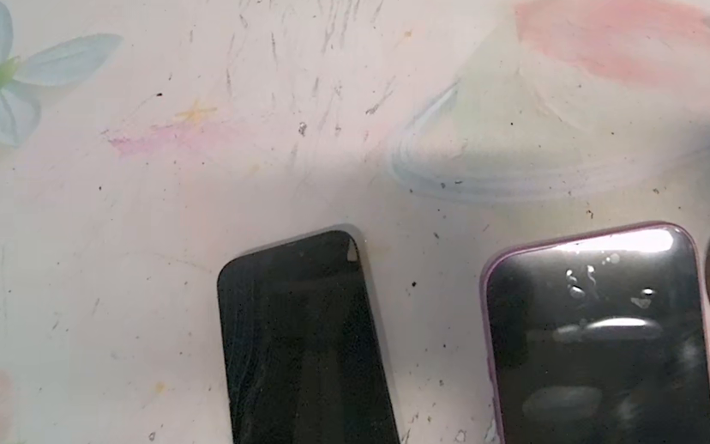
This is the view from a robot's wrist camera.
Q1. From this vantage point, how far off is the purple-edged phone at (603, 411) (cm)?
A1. Approximately 17.3 cm.

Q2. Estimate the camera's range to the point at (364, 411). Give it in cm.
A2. Approximately 28.9 cm.

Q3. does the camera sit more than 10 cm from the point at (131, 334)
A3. Yep.

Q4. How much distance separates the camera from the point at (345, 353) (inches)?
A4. Approximately 11.8 in.

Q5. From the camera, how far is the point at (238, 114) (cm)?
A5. Approximately 37.4 cm.

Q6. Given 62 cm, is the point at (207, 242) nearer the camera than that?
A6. Yep.

